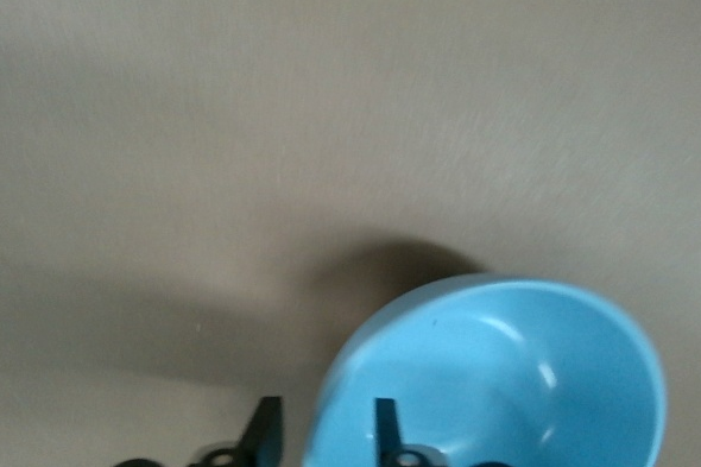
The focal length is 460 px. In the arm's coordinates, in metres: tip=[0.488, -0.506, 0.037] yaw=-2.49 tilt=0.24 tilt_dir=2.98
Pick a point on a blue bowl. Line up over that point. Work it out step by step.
Blue bowl: at (494, 406)
Spot straight below the gripper: (324, 432)
Offset right in the picture ≈ 0.076 m
Offset up in the picture ≈ -0.009 m (measured in the arm's xy plane; from this camera angle, the point appears above the landing spot)
Picture right, in the arm's axes = (cos(yaw), sin(yaw)) = (cos(-2.49), sin(-2.49)) = (-0.795, -0.606)
Picture up, in the arm's axes = (-sin(yaw), cos(yaw)) = (0.606, -0.795)
Move = offset right × picture right + offset up × picture up = 0.076 × (-0.795, -0.606) + (-0.009) × (0.606, -0.795) = (-0.066, -0.039) m
New position = tip + move = (0.488, -0.506) + (-0.066, -0.039) = (0.422, -0.545) m
Distance to move = √((-0.066)² + (-0.039)²) = 0.077 m
Lined up to begin with (within 0.02 m)? 0.077 ≥ 0.02, so no
